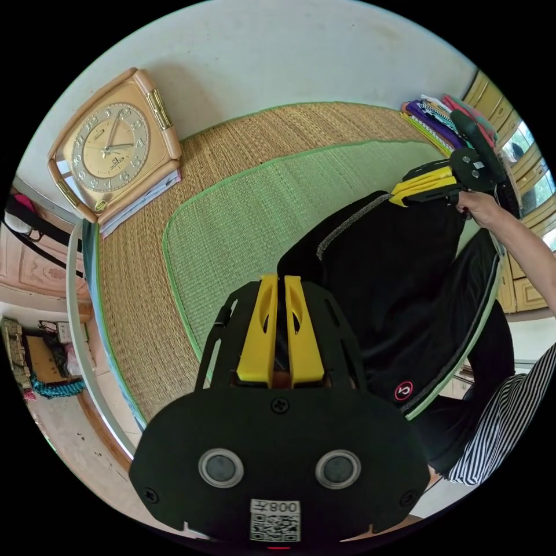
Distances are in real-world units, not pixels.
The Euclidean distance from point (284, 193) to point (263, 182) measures 6.1 cm.
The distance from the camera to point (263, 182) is 35.2 cm.
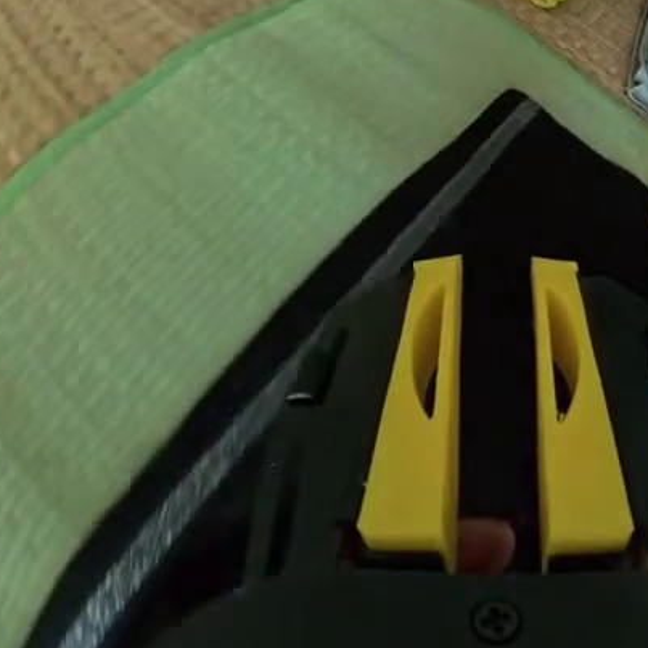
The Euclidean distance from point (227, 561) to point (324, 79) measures 30.8 cm.
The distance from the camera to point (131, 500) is 21.0 cm.
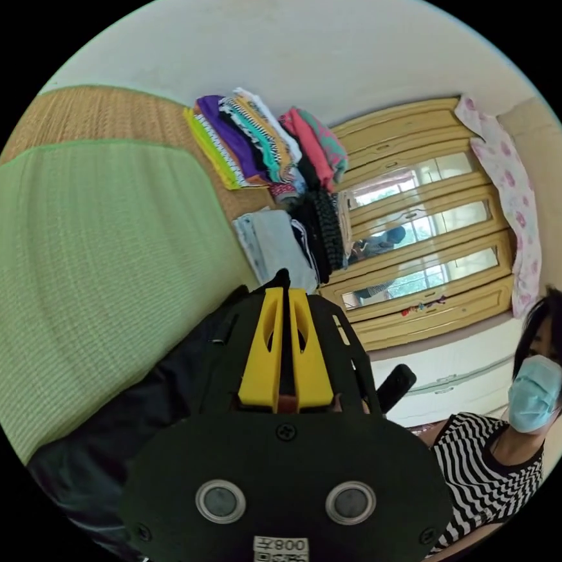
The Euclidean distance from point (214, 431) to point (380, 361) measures 191.7 cm.
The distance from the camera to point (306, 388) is 6.2 cm.
